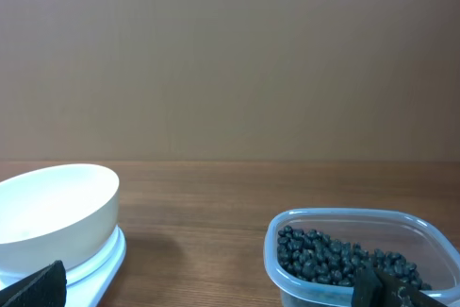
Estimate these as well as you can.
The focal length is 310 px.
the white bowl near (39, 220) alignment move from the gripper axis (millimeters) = left: 227 / down: 150
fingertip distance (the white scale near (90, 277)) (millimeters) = 277
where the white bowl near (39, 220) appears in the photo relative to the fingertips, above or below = above
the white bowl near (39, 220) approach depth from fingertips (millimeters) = 254
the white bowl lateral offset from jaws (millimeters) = left: 227
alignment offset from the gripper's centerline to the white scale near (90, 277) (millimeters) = left: 133 / down: 168
